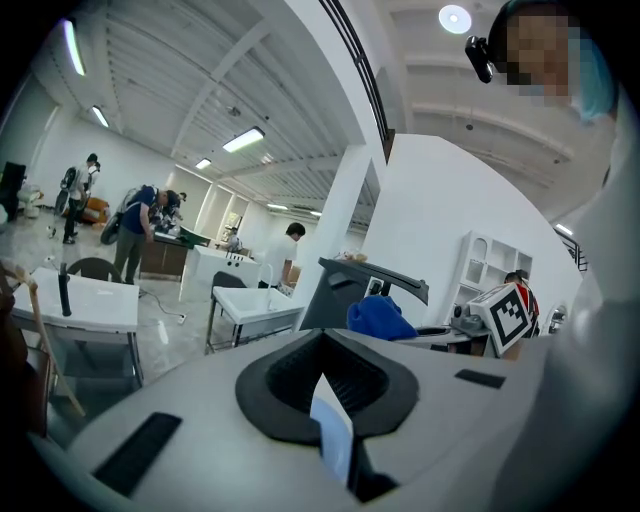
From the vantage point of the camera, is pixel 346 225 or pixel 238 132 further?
pixel 238 132

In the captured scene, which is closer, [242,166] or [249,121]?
[249,121]

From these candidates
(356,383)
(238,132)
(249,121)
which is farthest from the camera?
(238,132)

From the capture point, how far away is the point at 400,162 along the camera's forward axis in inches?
85.40

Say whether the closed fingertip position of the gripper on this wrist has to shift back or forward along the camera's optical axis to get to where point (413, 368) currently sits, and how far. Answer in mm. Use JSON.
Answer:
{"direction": "back", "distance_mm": 55}

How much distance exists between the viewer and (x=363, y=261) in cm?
102.9

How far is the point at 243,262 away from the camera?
3.315 metres

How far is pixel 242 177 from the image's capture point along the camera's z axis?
3.980 metres

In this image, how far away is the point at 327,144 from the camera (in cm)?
195.5

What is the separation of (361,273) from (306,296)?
761mm

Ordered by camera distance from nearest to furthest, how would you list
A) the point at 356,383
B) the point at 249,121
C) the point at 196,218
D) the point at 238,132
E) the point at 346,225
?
the point at 356,383, the point at 346,225, the point at 249,121, the point at 238,132, the point at 196,218

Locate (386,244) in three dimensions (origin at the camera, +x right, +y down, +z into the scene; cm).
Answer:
(95.9, -14.7, 207.4)

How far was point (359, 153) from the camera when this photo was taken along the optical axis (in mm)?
1469

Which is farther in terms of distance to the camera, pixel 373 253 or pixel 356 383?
pixel 373 253

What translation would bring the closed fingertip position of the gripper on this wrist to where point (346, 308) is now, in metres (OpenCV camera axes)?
(0.137, 0.241, 0.681)

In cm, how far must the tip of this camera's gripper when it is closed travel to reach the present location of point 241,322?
96.7

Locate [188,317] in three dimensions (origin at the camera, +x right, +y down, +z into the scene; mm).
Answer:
(-1655, 794, 1466)

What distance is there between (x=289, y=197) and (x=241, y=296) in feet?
14.179

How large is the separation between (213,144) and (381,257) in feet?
13.812

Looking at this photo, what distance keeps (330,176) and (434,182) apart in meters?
1.934

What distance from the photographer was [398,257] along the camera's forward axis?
77.04 inches

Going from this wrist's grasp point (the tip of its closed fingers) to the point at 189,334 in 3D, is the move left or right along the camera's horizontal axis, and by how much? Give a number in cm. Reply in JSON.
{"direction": "left", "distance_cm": 143.5}

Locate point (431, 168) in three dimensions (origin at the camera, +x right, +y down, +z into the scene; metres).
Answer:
(1.784, -1.382, 1.901)

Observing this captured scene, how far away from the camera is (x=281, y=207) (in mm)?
5202

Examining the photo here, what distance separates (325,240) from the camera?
4.719 ft

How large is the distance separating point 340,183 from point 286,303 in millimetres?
1330

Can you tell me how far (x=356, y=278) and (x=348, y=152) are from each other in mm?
1510
